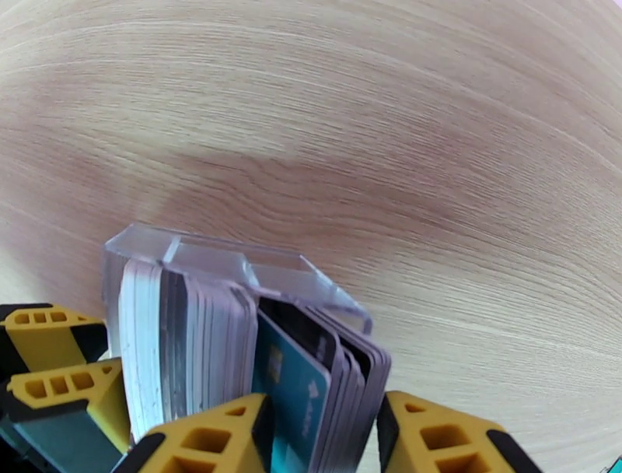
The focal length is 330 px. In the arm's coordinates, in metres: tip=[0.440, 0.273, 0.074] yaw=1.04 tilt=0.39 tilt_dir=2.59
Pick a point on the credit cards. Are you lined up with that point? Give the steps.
Credit cards: at (194, 342)
Going straight down, the gripper lands at: (328, 407)
Offset right in the image ≈ -0.037 m
Offset up in the image ≈ 0.022 m
Image right, in the arm's axes = (cos(yaw), sin(yaw)) = (cos(1.04), sin(1.04)) = (0.506, 0.862)
Image up, in the arm's axes = (-sin(yaw), cos(yaw)) = (-0.862, 0.506)
Move = offset right * image right + offset up * image up = -0.037 * (0.506, 0.862) + 0.022 * (-0.862, 0.506) = (-0.038, -0.021) m
Goal = tip + move = (0.440, 0.273) + (-0.038, -0.021) = (0.402, 0.252) m
Distance to move = sqrt((-0.038)^2 + (-0.021)^2) = 0.043 m
Lined up (within 0.02 m)? 0.043 >= 0.02, so no
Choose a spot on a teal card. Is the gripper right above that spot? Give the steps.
Teal card: at (291, 389)
Going straight down, the gripper lands at: (328, 407)
Offset right in the image ≈ -0.011 m
Offset up in the image ≈ 0.010 m
Image right, in the arm's axes = (cos(yaw), sin(yaw)) = (cos(1.04), sin(1.04)) = (0.506, 0.862)
Image up, in the arm's axes = (-sin(yaw), cos(yaw)) = (-0.862, 0.506)
Move = offset right * image right + offset up * image up = -0.011 * (0.506, 0.862) + 0.010 * (-0.862, 0.506) = (-0.014, -0.004) m
Goal = tip + move = (0.440, 0.273) + (-0.014, -0.004) = (0.426, 0.269) m
Distance to move = sqrt((-0.014)^2 + (-0.004)^2) = 0.015 m
Lined up (within 0.02 m)? 0.015 < 0.02, so yes
